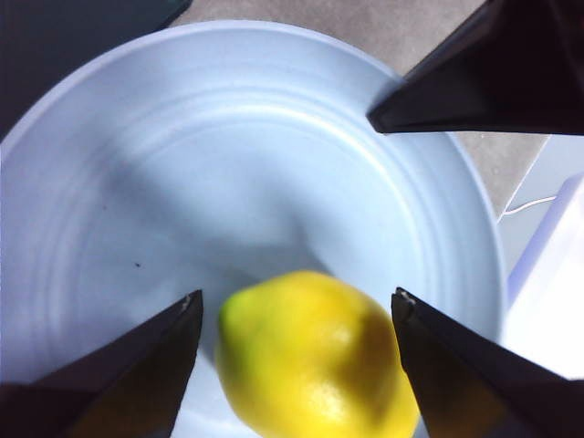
[request] does the spot at pixel <395, 347> sit closer to the lens than the spot at pixel <207, 313> does
Return a boolean.
[reply] true
[request] What is the true 3D distance from the spot at pixel <547, 69> to the lemon seen at <315, 360>, in cm? Tell me briefly.
[reply] The distance is about 11.2 centimeters.
[request] What is the Euclidean distance between the spot at pixel <377, 165> and the spot at pixel <400, 381>, in cm? Tell me briefly.
[reply] About 11.2 centimeters, straight-line.
[request] The spot at pixel <253, 80> and the lemon seen at <315, 360>: which of them is farther from the lens? Tell me briefly.
[reply] The spot at pixel <253, 80>.
[request] What depth does the camera see the spot at pixel <547, 69> at, in cm? Tell me briefly.
[reply] 12.7 centimeters, roughly.
[request] What's the camera depth reading for the spot at pixel <538, 118>, in cm? Tell me briefly.
[reply] It's 13.8 centimeters away.
